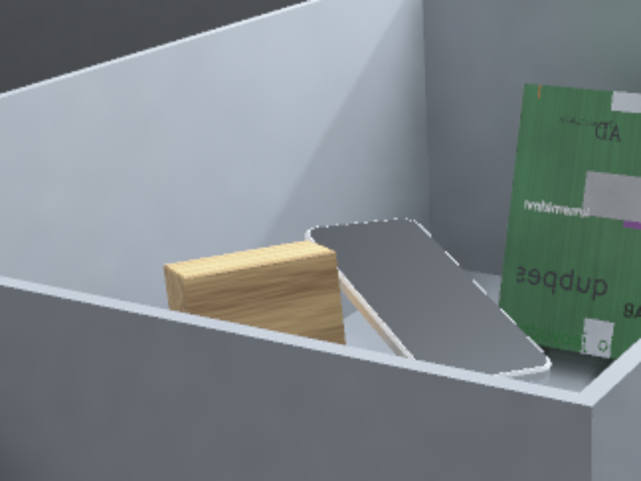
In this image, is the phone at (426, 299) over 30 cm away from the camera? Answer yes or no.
yes

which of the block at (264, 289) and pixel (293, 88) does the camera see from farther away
pixel (293, 88)

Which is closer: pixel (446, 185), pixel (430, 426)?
pixel (430, 426)

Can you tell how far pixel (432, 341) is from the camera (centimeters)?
73.1 cm

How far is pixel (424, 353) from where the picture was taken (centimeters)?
72.1 cm

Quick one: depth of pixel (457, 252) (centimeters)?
109.2 cm

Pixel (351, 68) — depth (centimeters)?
98.1 cm

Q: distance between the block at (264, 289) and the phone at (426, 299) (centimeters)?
9.7 cm

